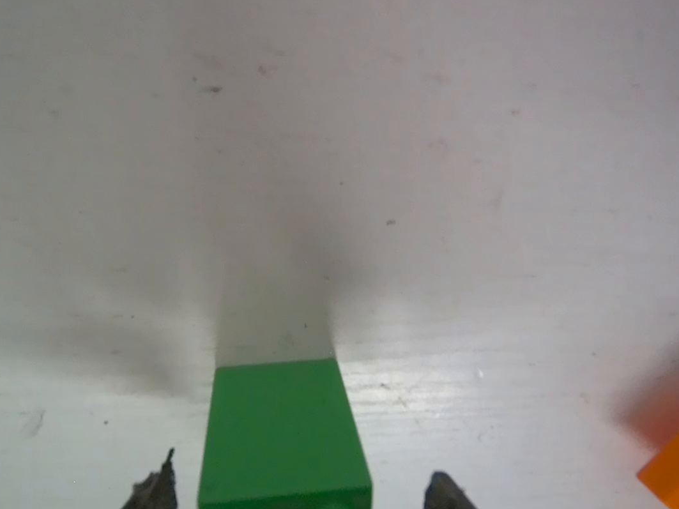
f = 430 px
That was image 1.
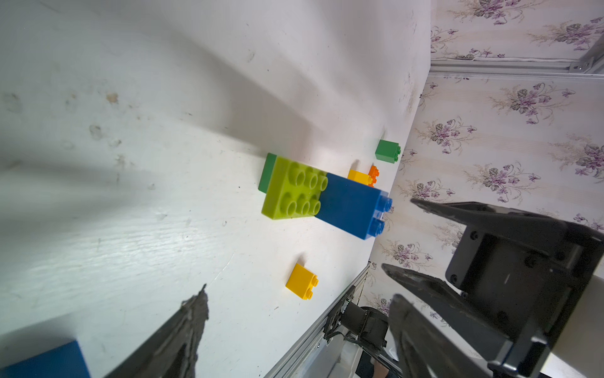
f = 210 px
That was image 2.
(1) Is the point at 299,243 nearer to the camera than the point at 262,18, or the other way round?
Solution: the point at 262,18
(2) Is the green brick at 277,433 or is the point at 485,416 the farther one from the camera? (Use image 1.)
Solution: the point at 485,416
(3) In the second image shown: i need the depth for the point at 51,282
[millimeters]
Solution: 91 mm
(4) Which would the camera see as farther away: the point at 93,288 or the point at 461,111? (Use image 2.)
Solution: the point at 461,111
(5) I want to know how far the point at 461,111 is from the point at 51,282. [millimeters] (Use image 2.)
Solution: 985 mm
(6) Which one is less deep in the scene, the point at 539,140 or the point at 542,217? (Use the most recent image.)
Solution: the point at 542,217
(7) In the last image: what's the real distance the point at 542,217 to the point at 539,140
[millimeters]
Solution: 775 mm
